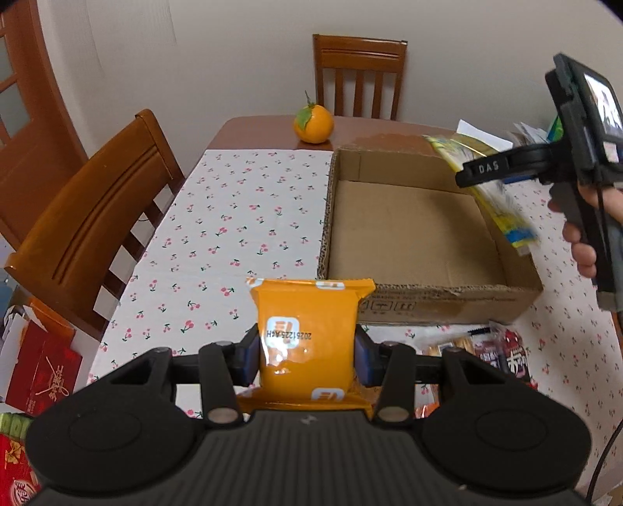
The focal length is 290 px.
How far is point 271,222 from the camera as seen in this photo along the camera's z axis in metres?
0.410

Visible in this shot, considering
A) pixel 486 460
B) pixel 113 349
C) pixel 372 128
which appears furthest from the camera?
pixel 372 128

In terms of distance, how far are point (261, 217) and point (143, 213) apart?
257 mm

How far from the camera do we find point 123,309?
324 mm

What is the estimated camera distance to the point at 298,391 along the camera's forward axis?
121mm

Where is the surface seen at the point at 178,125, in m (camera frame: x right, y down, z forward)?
(-0.706, -0.740, 1.330)

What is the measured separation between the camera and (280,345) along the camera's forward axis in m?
0.124

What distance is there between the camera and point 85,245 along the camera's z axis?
0.348 metres

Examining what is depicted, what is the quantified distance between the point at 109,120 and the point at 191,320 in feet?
5.587

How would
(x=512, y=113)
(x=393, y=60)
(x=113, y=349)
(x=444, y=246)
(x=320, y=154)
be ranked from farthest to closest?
1. (x=512, y=113)
2. (x=393, y=60)
3. (x=320, y=154)
4. (x=444, y=246)
5. (x=113, y=349)

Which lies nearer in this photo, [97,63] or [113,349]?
[113,349]

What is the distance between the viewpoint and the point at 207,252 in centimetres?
38.1

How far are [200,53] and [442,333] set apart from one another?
141.8 centimetres

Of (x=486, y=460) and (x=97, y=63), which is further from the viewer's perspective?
(x=97, y=63)

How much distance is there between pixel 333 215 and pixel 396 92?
3.162ft

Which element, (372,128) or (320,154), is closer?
(320,154)

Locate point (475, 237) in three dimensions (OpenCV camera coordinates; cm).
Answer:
(24.3, -3.6, 37.2)

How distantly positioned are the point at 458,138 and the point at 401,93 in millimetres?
829

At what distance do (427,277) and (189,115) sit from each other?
4.764 ft

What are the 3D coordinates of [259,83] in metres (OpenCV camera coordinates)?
(-0.228, -0.821, 1.137)

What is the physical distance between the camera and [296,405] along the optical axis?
0.392ft

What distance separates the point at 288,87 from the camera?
1147 mm

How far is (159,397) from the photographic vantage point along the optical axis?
0.200 ft
